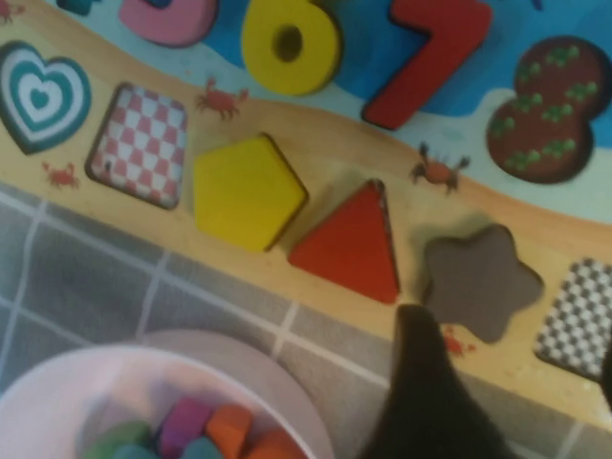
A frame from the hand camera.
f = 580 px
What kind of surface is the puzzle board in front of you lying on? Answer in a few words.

A grey surface with a pale grid

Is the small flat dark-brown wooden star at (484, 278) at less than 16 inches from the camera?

Yes.

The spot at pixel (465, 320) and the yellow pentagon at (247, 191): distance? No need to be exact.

Approx. 3 inches.

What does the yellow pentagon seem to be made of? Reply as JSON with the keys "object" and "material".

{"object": "yellow pentagon", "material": "painted wood"}

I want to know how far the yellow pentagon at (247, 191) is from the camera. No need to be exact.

Approx. 7 inches.

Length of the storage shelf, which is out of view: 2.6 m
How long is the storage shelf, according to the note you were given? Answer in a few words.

2.6 m

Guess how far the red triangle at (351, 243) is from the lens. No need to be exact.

Approx. 7 inches.

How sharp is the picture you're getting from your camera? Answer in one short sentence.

The picture is somewhat soft and blurry, especially near the bottom.

